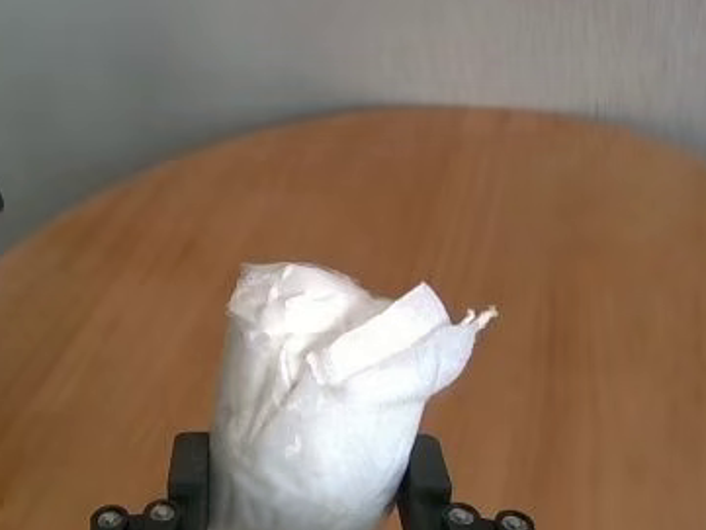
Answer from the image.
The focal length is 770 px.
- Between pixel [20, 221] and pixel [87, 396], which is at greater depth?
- Pixel [20, 221].
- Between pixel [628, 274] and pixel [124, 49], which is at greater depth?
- Pixel [124, 49].
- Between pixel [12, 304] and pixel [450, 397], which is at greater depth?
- Pixel [12, 304].
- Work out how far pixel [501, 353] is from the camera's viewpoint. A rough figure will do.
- 16 inches.
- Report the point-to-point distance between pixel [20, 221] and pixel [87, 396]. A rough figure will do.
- 32 inches.
